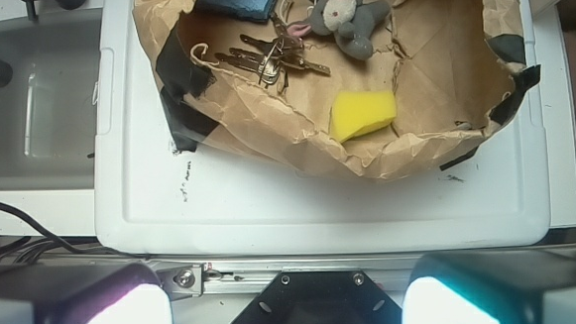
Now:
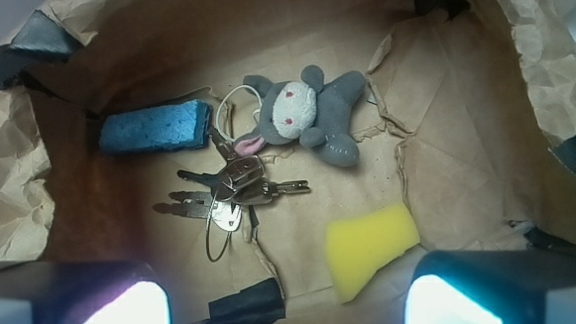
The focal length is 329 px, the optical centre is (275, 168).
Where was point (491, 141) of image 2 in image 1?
[459, 76]
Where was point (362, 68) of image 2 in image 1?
[390, 1]
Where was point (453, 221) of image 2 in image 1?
[419, 121]
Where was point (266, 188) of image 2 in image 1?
[302, 61]
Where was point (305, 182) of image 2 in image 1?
[328, 68]
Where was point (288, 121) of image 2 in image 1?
[335, 13]
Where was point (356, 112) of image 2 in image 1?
[376, 32]
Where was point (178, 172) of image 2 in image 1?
[240, 35]
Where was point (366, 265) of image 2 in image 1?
[357, 122]
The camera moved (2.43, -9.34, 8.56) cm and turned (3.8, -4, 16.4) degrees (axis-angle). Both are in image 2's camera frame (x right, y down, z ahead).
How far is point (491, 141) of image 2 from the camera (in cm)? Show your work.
In image 1: (459, 76)
Lens distortion: too large to triangulate
Estimated depth ≈ 19.7 cm
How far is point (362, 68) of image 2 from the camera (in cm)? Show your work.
In image 1: (390, 1)
Lens distortion: small
Corrected for the turn = (390, 1) rotated by (-3.8, 4, -16.4) degrees = (363, -4)
Disparity in y = -4 - 68 = -72 px
Pixels from centre = -4 - 168 = -172 px
Depth = (focal length * move down - pixels from centre * move ahead) / disparity = (329 * (-9.34) - (-172) * 8.56) / (-72) = (-3072.86 - (-1472.32)) / (-72) = -1600.54 / (-72) = 22.2 cm
